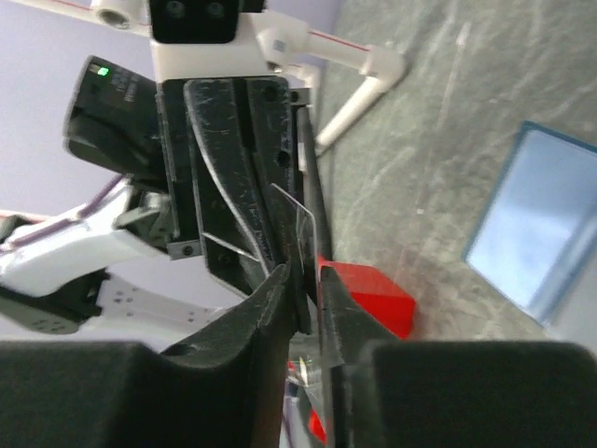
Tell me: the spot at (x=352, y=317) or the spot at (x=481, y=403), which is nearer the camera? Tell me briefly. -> Looks like the spot at (x=481, y=403).
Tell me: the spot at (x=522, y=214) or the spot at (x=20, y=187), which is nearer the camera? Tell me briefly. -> Looks like the spot at (x=522, y=214).
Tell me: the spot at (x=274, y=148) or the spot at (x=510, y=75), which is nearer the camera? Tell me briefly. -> Looks like the spot at (x=274, y=148).
